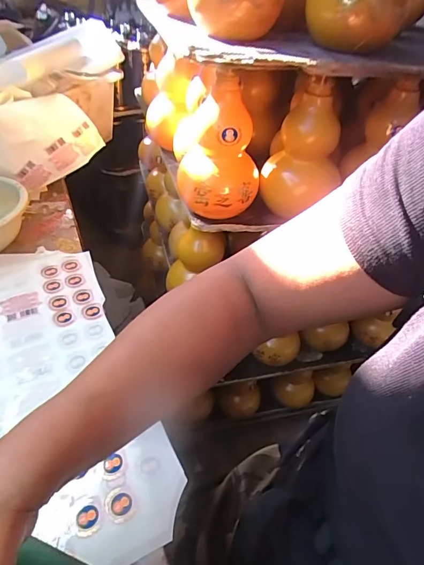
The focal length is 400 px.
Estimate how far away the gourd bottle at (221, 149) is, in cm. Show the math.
Edges: (220, 69), (219, 220)
Actual size ~ 18.2 cm
Size in pixels = sqrt((220 - 219)**2 + (220 - 69)**2) = 151 px
Distance = focal length * actual size / size in pixels = 400 * 18.2 / 151 = 48.2 cm
